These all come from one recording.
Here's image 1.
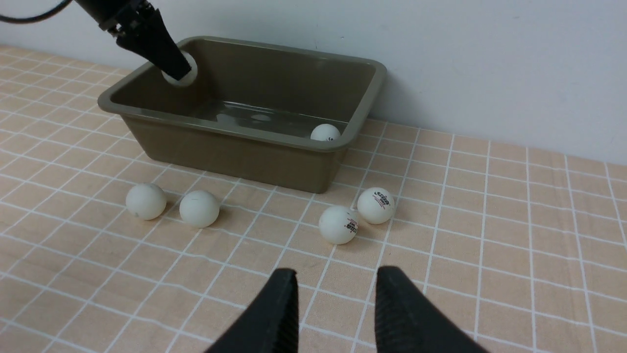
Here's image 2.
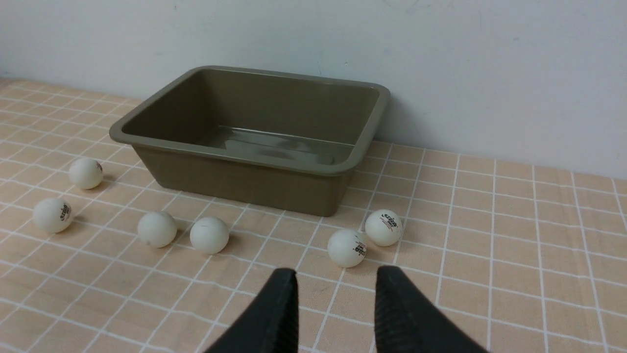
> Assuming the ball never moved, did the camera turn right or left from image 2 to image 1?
left
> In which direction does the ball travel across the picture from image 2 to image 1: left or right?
right
